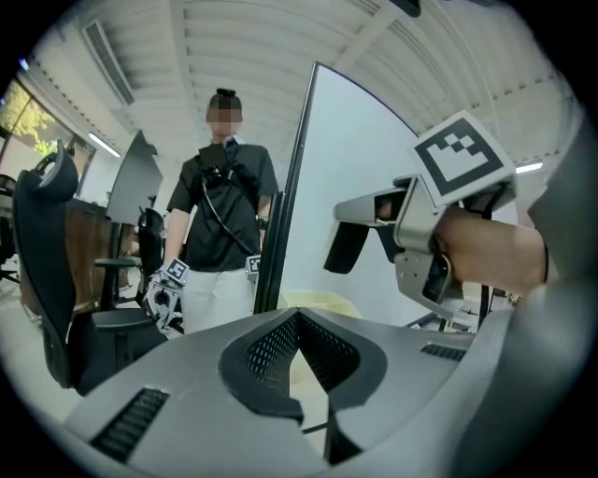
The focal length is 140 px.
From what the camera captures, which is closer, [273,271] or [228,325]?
[228,325]

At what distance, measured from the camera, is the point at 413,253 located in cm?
10.3

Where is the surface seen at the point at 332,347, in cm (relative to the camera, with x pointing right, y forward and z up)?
(1.9, 6.7, -6.3)

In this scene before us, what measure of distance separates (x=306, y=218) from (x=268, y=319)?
207 millimetres

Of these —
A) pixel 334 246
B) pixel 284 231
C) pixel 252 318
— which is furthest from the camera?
pixel 284 231

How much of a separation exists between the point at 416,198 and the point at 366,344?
108 millimetres

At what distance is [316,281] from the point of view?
27.1 cm

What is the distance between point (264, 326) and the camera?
0.244ft

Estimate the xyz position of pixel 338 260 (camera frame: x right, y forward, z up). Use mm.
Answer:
(54, 187, -30)

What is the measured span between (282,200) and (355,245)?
0.14 m

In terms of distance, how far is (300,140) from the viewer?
0.26 metres

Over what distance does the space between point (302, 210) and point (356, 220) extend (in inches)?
5.21

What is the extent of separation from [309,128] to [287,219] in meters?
0.23

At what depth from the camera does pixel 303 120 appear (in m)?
0.27

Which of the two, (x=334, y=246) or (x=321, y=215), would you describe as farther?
(x=321, y=215)

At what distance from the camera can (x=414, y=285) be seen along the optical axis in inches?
4.03

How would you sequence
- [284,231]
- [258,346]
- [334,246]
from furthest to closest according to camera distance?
[284,231], [334,246], [258,346]

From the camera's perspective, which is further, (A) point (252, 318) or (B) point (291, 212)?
(B) point (291, 212)

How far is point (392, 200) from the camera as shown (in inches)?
4.67

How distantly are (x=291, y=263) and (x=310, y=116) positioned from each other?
1.138 ft

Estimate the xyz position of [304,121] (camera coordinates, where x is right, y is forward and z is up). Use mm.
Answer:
(11, 268, 267)

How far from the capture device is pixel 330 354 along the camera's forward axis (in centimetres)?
6.9

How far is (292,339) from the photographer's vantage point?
0.09 meters
